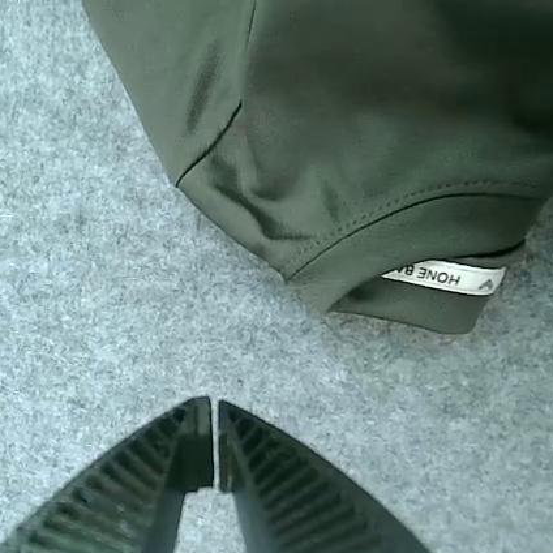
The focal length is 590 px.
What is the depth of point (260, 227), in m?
0.207
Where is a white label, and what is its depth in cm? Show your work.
Pixel: (437, 274)
Opposite edges: (392, 271), (500, 282)
Apparent span = √((500 − 392)² + (282 − 271)²) = 109 px
Actual span ≈ 3.5 cm
Depth = focal length × actual span ÷ apparent span = 590 × 3.5 ÷ 109 = 18.9 cm
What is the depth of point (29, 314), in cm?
26.0
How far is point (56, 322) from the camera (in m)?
0.258
